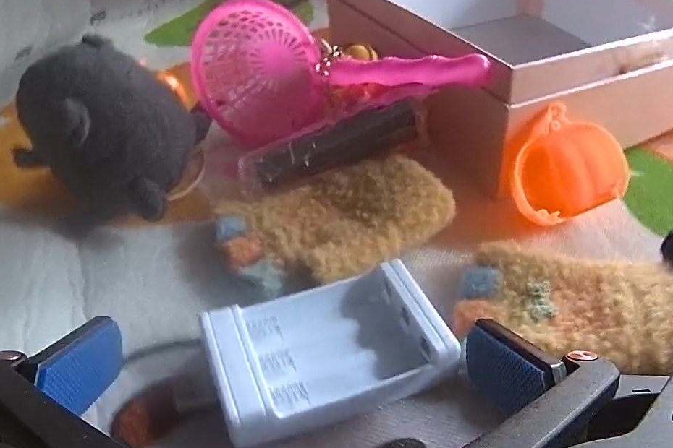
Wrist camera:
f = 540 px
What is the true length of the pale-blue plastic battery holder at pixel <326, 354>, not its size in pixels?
0.074 metres.
